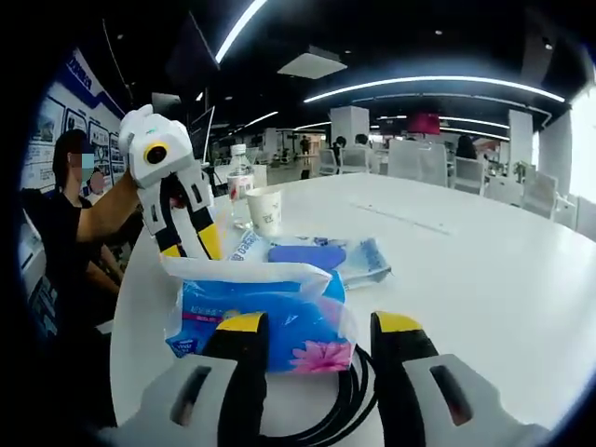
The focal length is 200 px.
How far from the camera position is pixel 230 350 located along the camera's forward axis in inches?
2.68

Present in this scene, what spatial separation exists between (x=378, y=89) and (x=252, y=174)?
4.58 metres

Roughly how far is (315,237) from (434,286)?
220 millimetres

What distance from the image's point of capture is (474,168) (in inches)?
70.39

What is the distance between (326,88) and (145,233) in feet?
15.27

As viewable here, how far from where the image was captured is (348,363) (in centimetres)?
10.6

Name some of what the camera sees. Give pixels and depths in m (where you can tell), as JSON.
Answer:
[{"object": "paper cup", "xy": [266, 211], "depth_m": 0.341}, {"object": "white table", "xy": [484, 279]}, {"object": "water bottle", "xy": [239, 182]}]

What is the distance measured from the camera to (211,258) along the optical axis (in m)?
0.17

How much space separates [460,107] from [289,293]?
5.42 metres

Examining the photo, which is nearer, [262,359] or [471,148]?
[262,359]

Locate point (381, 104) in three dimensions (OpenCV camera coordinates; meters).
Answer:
(1.664, -3.087, 4.113)

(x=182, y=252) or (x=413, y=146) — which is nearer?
(x=182, y=252)

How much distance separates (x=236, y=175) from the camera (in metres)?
0.37

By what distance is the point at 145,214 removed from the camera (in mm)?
154

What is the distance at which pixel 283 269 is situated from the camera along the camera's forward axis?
114 millimetres

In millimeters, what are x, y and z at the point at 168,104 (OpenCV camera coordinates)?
(-1253, -1042, 1085)

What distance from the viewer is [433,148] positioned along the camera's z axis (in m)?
1.22

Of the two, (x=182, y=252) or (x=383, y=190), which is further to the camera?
(x=383, y=190)
